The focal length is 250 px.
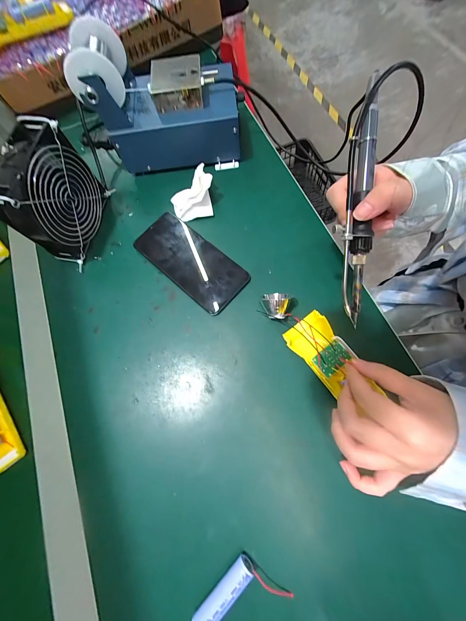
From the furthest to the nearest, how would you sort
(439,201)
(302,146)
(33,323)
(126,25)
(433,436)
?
(302,146) > (126,25) > (33,323) > (439,201) > (433,436)

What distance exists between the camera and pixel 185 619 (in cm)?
23.3

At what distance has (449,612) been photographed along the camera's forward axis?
0.224 metres

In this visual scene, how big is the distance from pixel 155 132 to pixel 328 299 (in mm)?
323

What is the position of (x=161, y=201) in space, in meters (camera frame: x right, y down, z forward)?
(-0.110, -0.168, 0.387)

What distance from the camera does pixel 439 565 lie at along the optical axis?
237 mm

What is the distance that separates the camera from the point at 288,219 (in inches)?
14.28

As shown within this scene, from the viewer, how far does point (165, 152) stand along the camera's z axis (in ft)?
1.219

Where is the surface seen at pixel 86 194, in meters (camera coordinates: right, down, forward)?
(-0.201, -0.159, 0.344)

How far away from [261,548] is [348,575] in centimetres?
8.6

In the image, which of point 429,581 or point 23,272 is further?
point 23,272

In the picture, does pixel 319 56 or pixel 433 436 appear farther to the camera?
pixel 319 56

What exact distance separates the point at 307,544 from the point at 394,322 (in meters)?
0.330

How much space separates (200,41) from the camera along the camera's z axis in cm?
44.9

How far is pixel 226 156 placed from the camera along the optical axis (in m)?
0.383

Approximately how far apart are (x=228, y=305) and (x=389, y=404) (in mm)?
195

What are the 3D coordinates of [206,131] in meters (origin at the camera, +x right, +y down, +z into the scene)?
(-0.037, -0.246, 0.344)

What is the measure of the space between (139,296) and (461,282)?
0.392 m

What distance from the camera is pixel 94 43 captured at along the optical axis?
1.065 feet

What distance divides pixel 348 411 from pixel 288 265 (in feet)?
0.629

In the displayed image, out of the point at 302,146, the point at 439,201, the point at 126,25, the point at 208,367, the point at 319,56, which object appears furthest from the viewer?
the point at 319,56

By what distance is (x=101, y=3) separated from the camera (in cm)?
43.0

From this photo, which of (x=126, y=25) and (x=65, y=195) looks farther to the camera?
(x=126, y=25)
